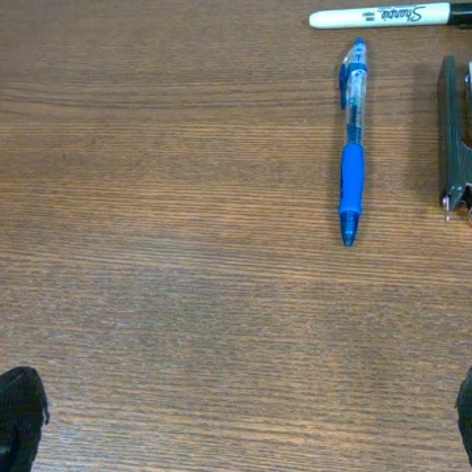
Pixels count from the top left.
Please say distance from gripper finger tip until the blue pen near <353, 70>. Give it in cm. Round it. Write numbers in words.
twenty-one centimetres
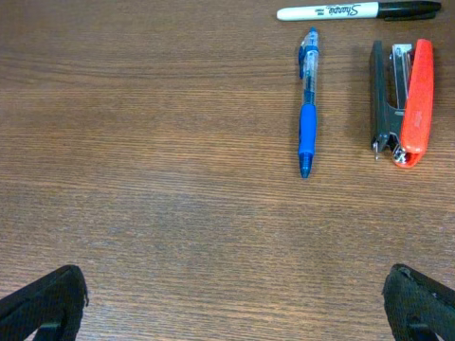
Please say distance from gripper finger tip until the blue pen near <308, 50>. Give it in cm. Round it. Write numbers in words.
twenty-one centimetres
